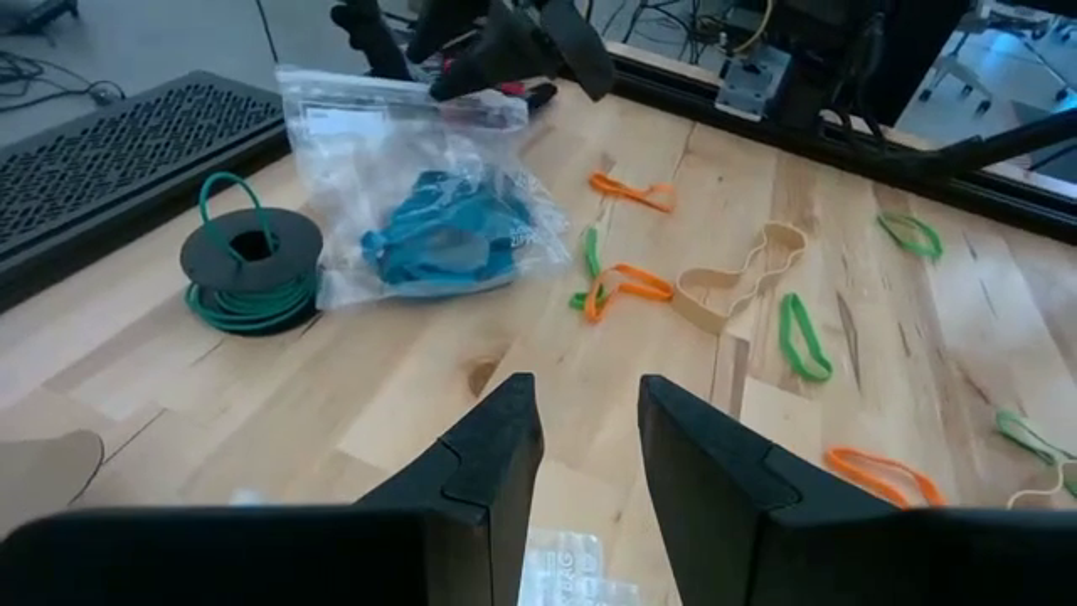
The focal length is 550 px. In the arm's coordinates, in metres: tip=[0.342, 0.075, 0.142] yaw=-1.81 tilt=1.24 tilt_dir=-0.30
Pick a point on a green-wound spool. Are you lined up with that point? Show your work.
Green-wound spool: pixel (254, 268)
Spot straight below the gripper: below the image
Error right in the image ~ -0.141 m
Error up in the image ~ 0.151 m
Image right, in the arm's axes = (cos(yaw), sin(yaw)) = (cos(-1.81), sin(-1.81)) = (-0.237, -0.972)
Image up, in the arm's axes = (-sin(yaw), cos(yaw)) = (0.972, -0.237)
Move = error right * image right + error up * image up = -0.141 * (-0.237, -0.972) + 0.151 * (0.972, -0.237) = (0.180, 0.101) m
Target = tip + move = (0.342, 0.075) + (0.180, 0.101) = (0.522, 0.176) m
Length of the move = sqrt(0.180**2 + 0.101**2) = 0.206 m
Lined up (within 0.02 m)? 0.206 >= 0.02, so no
